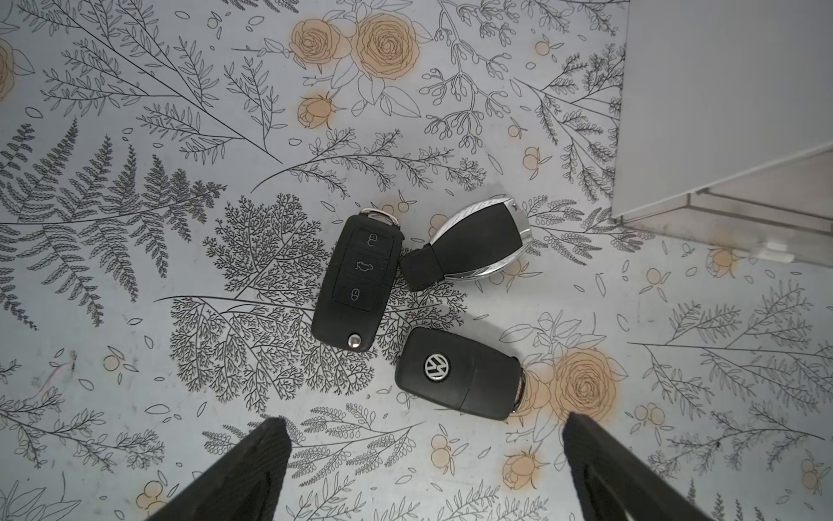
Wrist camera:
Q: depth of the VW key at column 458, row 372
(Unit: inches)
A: 6 in
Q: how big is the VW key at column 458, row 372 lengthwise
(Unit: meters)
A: 0.07 m
